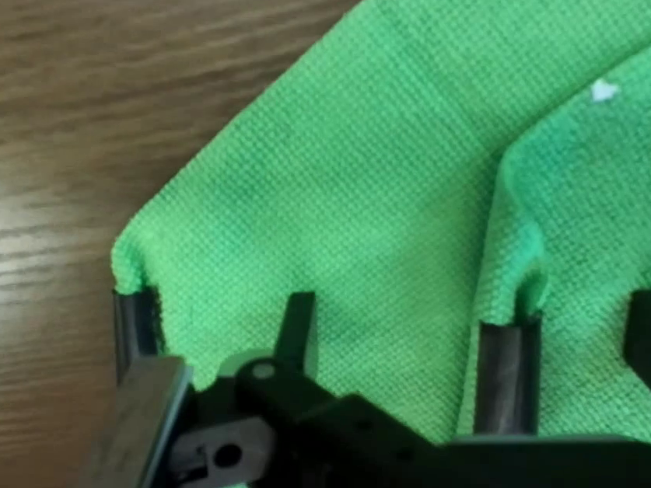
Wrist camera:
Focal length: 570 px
Operator: How far away from the viewer does the spot at pixel (584, 130) sit?
[1] 13.9 centimetres [2] 6.6 centimetres [3] 1.5 centimetres [4] 3.1 centimetres
Robot: 1
Operator: How far away from the viewer does the spot at pixel (95, 47) sit?
[1] 11.2 centimetres [2] 22.2 centimetres [3] 15.8 centimetres
Robot: 3
Operator: How far away from the viewer does the spot at pixel (404, 103) sit?
[1] 8.5 centimetres [2] 43.3 centimetres [3] 25.2 centimetres [4] 14.6 centimetres
Robot: 4
Operator: How far away from the viewer does the spot at pixel (425, 217) sit?
[1] 8.8 centimetres [2] 15.3 centimetres
Robot: 2
Operator: How far away from the viewer does the spot at pixel (17, 382) sit?
[1] 20.0 centimetres [2] 2.2 centimetres [3] 9.5 centimetres [4] 4.5 centimetres
Robot: 1
Operator: How far away from the viewer does the spot at pixel (580, 133) sit?
[1] 13.9 centimetres [2] 6.7 centimetres
Robot: 1
Operator: How far off is the spot at pixel (580, 133) from the spot at pixel (425, 217)?
[1] 4.5 centimetres [2] 6.6 centimetres
Robot: 1
Operator: I want to know how far the spot at pixel (442, 330) is from the camera.
[1] 9.0 centimetres [2] 49.3 centimetres [3] 15.9 centimetres [4] 28.0 centimetres
Robot: 3
